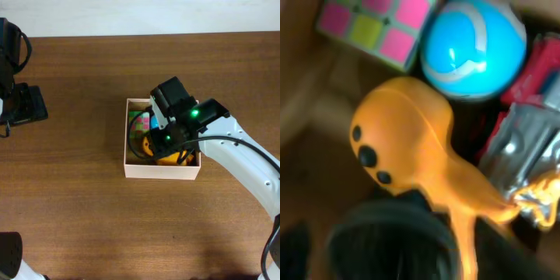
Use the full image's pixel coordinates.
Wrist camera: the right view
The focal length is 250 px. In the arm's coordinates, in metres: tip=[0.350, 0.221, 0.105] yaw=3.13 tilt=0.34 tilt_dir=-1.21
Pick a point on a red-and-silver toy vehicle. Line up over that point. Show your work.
Red-and-silver toy vehicle: at (557, 110)
Where the gripper would land: (394, 194)
Gap right in the picture ≈ 0.077 m
Gap up in the picture ≈ 0.046 m
Picture right, in the arm's axes = (cos(yaw), sin(yaw)) = (cos(3.13), sin(3.13)) = (-1.000, 0.012)
Picture up, in the arm's axes = (-sin(yaw), cos(yaw)) = (-0.012, -1.000)
Move = gap right × picture right + gap up × picture up = 0.077 × (-1.000, 0.012) + 0.046 × (-0.012, -1.000) = (-0.078, -0.045) m
Goal = tip + move = (0.350, 0.221) + (-0.078, -0.045) = (0.272, 0.176) m
Distance to move = √((-0.078)² + (-0.045)²) = 0.090 m
Already lined up (within 0.02 m)? 0.090 ≥ 0.02, so no
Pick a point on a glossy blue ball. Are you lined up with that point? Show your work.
Glossy blue ball: at (472, 42)
Where the gripper would land: (394, 194)
Gap right in the picture ≈ 0.039 m
Gap up in the picture ≈ 0.080 m
Picture right, in the arm's axes = (cos(yaw), sin(yaw)) = (cos(3.13), sin(3.13)) = (-1.000, 0.012)
Picture up, in the arm's axes = (-sin(yaw), cos(yaw)) = (-0.012, -1.000)
Move = gap right × picture right + gap up × picture up = 0.039 × (-1.000, 0.012) + 0.080 × (-0.012, -1.000) = (-0.040, -0.080) m
Goal = tip + move = (0.350, 0.221) + (-0.040, -0.080) = (0.310, 0.141) m
Distance to move = √((-0.040)² + (-0.080)²) = 0.089 m
Lined up (within 0.02 m)? 0.089 ≥ 0.02, so no
